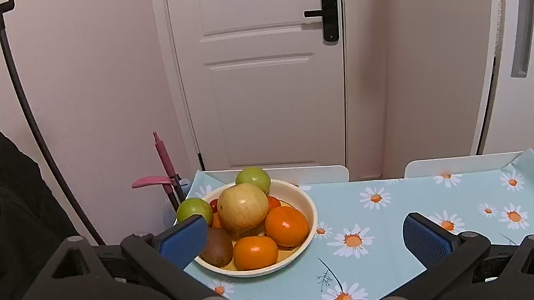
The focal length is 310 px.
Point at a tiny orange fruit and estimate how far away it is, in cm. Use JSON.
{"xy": [287, 226], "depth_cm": 40.0}
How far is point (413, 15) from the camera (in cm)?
87.9
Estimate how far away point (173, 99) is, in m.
1.381
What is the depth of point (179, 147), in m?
1.452
